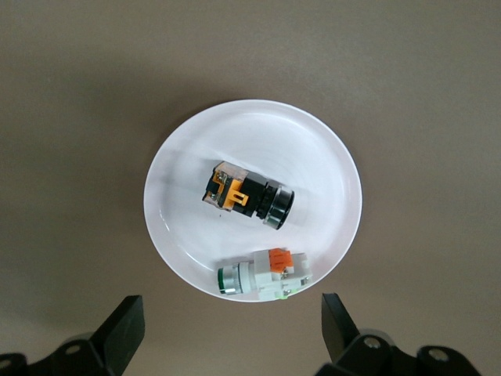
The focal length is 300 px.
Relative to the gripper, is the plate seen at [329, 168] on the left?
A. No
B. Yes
A
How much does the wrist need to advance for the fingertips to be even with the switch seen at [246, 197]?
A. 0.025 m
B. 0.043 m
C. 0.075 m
C
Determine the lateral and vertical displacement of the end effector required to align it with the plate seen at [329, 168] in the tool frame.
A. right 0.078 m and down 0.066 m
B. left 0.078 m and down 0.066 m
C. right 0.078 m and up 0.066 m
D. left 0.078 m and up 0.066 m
C
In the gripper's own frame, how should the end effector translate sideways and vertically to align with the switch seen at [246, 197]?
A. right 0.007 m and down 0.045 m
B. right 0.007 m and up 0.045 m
B
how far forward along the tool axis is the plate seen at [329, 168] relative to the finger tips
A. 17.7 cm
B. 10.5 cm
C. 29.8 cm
B
